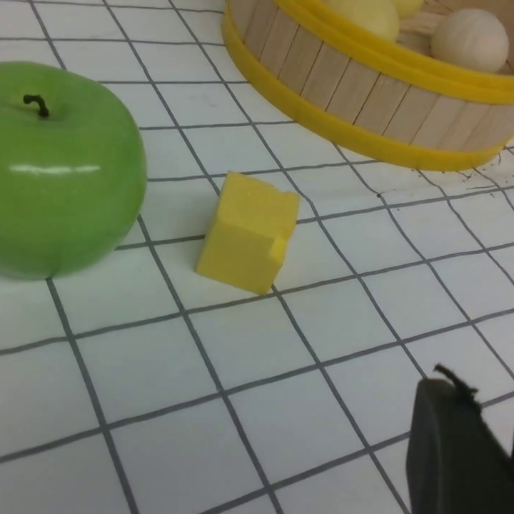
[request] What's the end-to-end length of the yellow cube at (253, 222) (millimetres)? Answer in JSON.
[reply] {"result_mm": 47}
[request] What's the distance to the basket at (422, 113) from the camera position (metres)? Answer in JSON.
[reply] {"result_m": 0.362}
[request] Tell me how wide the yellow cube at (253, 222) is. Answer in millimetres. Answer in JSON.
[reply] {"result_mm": 33}
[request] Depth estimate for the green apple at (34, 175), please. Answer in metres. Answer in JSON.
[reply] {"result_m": 0.211}
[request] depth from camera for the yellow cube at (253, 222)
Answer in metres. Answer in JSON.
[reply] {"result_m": 0.265}
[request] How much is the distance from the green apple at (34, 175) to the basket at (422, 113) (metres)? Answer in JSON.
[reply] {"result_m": 0.233}
